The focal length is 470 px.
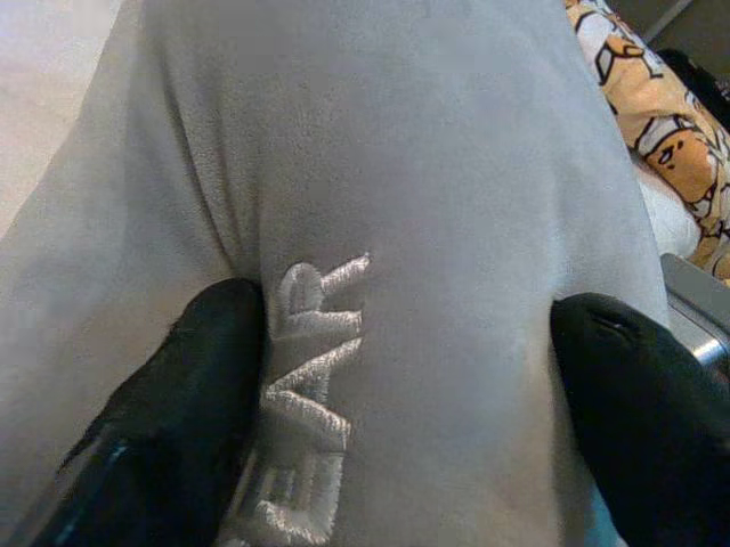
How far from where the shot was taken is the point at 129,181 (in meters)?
0.11

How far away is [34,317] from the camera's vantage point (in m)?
0.10

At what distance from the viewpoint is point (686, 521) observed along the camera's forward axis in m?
0.06

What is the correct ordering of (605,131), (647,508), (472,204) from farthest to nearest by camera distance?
(605,131)
(472,204)
(647,508)

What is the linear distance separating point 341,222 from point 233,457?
0.144ft

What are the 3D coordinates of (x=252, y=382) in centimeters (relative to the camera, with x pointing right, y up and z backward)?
(-2.1, -1.8, -8.1)

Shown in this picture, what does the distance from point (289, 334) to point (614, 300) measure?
0.06 meters

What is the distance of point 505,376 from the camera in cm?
8.0

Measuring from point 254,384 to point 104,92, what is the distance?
0.282ft

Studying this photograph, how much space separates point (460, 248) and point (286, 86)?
4.8 cm

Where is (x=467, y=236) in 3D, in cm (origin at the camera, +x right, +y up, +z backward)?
(1.8, 0.8, -8.6)

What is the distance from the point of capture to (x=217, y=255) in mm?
103

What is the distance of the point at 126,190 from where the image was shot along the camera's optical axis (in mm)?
108

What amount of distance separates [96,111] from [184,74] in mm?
29

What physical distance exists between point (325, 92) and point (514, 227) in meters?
0.05

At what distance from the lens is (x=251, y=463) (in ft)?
0.26

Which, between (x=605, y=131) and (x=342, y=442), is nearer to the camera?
(x=342, y=442)

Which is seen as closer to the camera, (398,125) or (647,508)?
(647,508)

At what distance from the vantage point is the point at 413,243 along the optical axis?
0.08 meters

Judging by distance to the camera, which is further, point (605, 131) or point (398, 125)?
point (605, 131)

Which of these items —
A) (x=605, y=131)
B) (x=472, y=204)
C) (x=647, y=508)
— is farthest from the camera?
(x=605, y=131)

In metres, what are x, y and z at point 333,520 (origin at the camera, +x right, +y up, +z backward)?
(-0.005, -0.035, -0.067)

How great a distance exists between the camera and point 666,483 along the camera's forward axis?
6.5 centimetres
